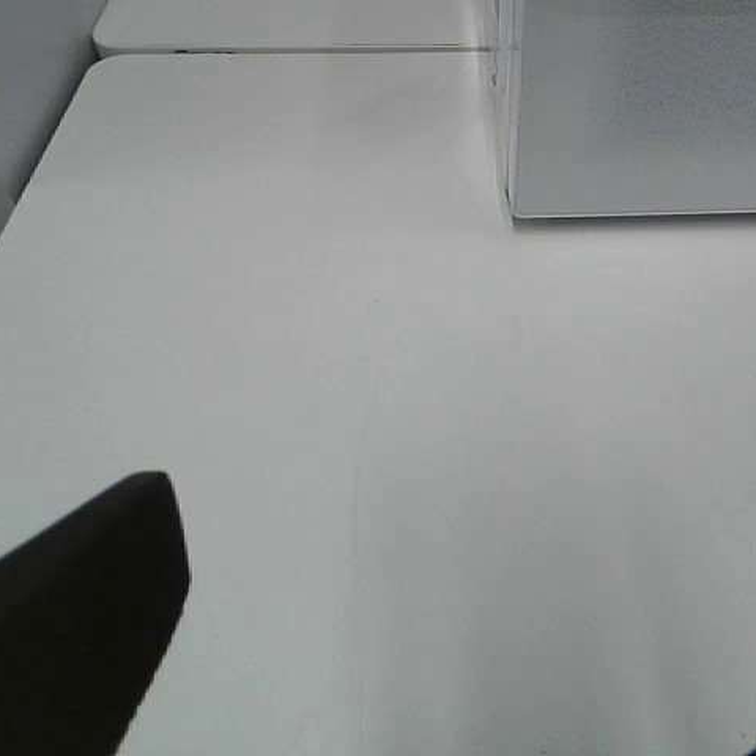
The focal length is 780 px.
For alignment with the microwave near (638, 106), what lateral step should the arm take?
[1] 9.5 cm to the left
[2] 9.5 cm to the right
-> 2
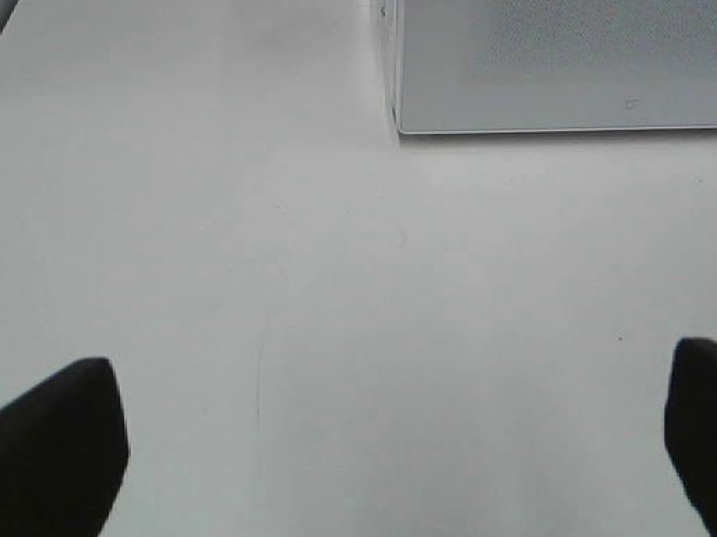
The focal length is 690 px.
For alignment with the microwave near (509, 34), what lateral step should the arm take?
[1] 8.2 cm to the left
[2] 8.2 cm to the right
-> 2
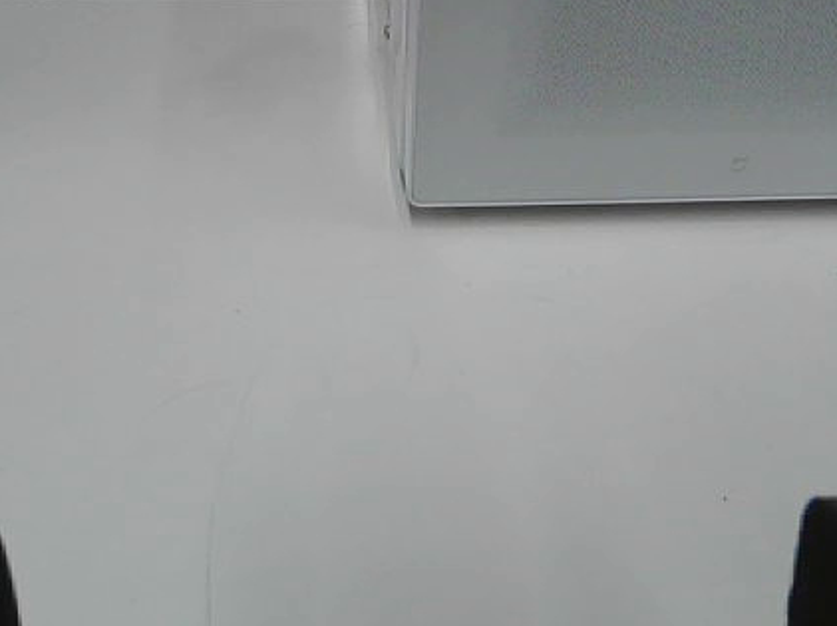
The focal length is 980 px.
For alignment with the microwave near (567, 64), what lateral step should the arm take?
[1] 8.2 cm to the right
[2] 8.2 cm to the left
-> 1
